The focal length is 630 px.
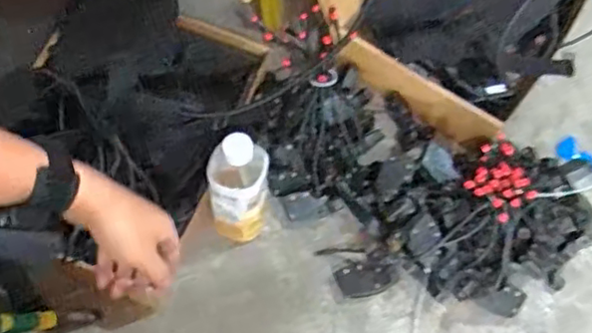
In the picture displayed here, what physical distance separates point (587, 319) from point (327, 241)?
348 mm

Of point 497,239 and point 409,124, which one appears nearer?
point 497,239

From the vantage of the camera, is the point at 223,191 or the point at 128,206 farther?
the point at 223,191

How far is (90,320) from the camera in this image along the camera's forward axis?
75.4cm

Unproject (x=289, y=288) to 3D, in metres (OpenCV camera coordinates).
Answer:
(-0.008, 0.155, 0.798)

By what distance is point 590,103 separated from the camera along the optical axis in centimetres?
94.4

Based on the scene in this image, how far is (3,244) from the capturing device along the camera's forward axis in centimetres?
45.1

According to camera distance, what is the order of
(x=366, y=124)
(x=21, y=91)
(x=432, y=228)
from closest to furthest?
1. (x=21, y=91)
2. (x=432, y=228)
3. (x=366, y=124)

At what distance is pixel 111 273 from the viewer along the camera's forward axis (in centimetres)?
57.6

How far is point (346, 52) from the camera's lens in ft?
2.86

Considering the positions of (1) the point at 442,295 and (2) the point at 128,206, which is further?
(1) the point at 442,295

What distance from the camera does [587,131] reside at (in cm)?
93.0

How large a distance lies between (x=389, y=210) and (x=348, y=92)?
202 millimetres

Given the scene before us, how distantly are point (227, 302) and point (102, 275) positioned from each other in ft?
0.78

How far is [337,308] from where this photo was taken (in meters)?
0.79

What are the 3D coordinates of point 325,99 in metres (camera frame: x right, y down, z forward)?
(0.040, -0.091, 0.848)

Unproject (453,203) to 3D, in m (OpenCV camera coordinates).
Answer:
(0.200, 0.047, 0.795)

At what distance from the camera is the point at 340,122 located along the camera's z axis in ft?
2.80

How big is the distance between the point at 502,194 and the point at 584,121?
0.35 metres

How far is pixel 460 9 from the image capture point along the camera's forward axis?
84.8 centimetres

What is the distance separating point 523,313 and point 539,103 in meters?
0.32

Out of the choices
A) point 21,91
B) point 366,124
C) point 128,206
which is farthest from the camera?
point 366,124

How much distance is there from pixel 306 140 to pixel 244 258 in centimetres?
18.2
